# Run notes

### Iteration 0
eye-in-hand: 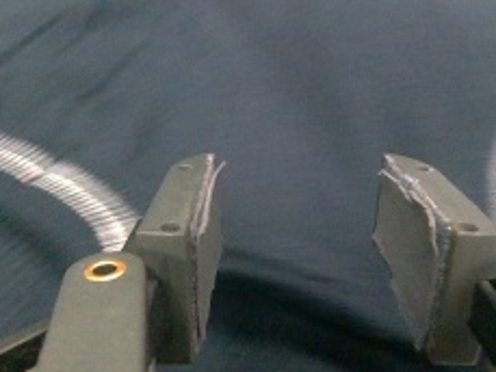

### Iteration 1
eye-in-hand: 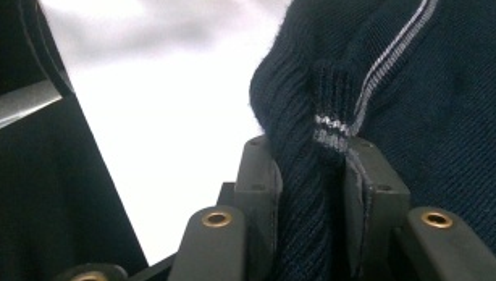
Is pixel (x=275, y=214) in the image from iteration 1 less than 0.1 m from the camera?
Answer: Yep.

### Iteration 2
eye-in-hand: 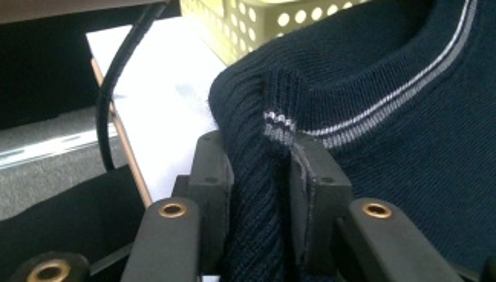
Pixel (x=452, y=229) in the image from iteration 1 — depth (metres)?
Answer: 0.064 m.

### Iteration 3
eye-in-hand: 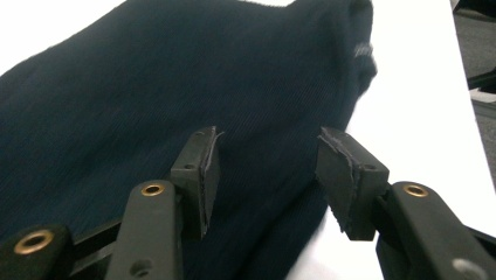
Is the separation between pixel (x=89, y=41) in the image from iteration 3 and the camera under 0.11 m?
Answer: Nope.
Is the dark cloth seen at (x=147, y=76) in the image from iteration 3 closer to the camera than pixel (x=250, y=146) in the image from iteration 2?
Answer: Nope.
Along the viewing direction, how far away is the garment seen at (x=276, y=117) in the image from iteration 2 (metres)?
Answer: 0.103 m.
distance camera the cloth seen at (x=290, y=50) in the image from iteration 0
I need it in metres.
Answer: 0.239 m.
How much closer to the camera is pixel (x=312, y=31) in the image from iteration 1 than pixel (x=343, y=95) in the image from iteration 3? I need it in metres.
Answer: 0.043 m.
